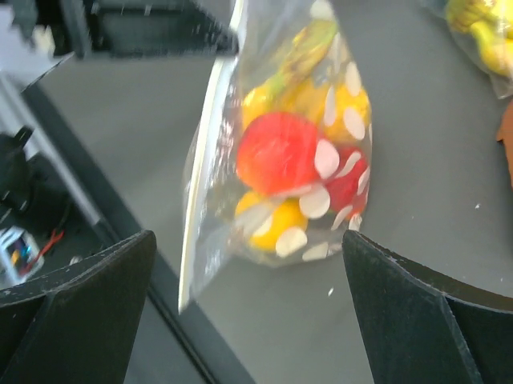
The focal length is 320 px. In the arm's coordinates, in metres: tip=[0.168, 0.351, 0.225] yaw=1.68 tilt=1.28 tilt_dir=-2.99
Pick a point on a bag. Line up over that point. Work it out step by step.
Bag: pixel (276, 174)
Where the gripper would land: (279, 289)
Gap right in the picture ~ 0.011 m
Gap up in the picture ~ 0.059 m
Picture right, in the arm's axes = (cos(yaw), sin(yaw)) = (cos(1.68), sin(1.68)) = (-0.109, 0.994)
Picture up, in the arm's axes = (-sin(yaw), cos(yaw)) = (-0.994, -0.109)
Move = gap right * picture right + gap up * picture up = 0.011 * (-0.109, 0.994) + 0.059 * (-0.994, -0.109) = (-0.060, 0.005) m
Goal = tip + move = (0.168, 0.351) + (-0.060, 0.005) = (0.108, 0.356) m
Distance to move = sqrt((-0.060)**2 + 0.005**2) = 0.060 m
Lined up before moving (within 0.02 m)? 0.060 >= 0.02, so no
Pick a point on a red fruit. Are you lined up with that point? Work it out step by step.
Red fruit: pixel (278, 143)
Where the gripper would land: (279, 289)
Gap right in the picture ~ 0.014 m
Gap up in the picture ~ 0.078 m
Picture right, in the arm's axes = (cos(yaw), sin(yaw)) = (cos(1.68), sin(1.68)) = (-0.109, 0.994)
Picture up, in the arm's axes = (-sin(yaw), cos(yaw)) = (-0.994, -0.109)
Move = gap right * picture right + gap up * picture up = 0.014 * (-0.109, 0.994) + 0.078 * (-0.994, -0.109) = (-0.079, 0.005) m
Goal = tip + move = (0.168, 0.351) + (-0.079, 0.005) = (0.089, 0.356) m
Distance to move = sqrt((-0.079)**2 + 0.005**2) = 0.079 m
Lined up (within 0.02 m)? 0.079 >= 0.02, so no
